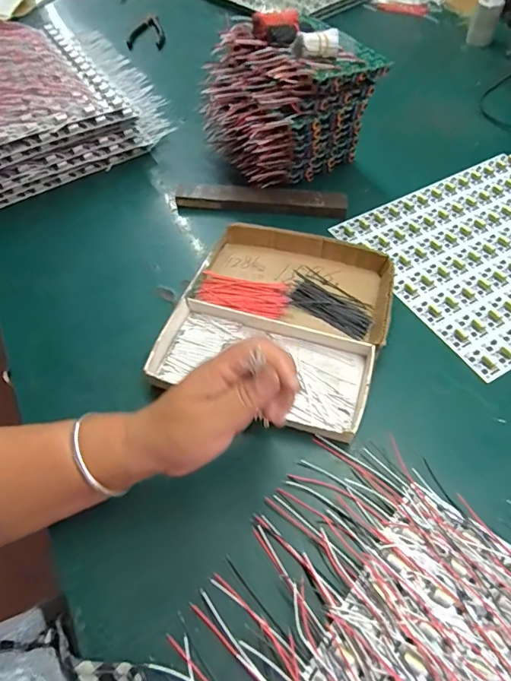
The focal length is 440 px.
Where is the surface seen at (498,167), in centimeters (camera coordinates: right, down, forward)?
(30.8, -21.9, 55.4)

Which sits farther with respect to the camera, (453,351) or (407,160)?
(407,160)

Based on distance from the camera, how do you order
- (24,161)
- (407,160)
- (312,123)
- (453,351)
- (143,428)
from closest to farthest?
(143,428) < (453,351) < (312,123) < (24,161) < (407,160)

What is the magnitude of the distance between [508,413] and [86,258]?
451 millimetres

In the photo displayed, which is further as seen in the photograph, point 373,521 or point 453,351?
point 453,351

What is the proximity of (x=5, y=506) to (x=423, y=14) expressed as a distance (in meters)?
1.02

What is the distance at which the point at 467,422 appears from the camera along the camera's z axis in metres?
0.37

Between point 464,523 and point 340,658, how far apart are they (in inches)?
5.02

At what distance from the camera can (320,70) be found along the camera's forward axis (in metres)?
0.44

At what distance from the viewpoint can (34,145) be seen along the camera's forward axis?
50.9 centimetres

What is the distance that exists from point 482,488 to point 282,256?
0.29m

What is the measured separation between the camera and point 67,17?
0.96m

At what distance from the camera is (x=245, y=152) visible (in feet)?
1.73

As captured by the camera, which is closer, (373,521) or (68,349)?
(373,521)

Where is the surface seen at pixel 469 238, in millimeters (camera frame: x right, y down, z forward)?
(239, -114, 488)

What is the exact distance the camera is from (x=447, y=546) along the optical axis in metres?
0.30

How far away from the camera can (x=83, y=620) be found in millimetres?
291

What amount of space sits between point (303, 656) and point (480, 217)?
0.47m

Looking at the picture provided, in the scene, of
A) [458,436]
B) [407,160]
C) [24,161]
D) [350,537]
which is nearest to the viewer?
[350,537]

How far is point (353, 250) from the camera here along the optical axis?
1.496ft

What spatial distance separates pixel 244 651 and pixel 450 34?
3.152 ft

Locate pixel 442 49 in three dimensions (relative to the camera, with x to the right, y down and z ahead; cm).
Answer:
(32.4, -50.3, 75.5)

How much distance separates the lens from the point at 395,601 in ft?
0.95
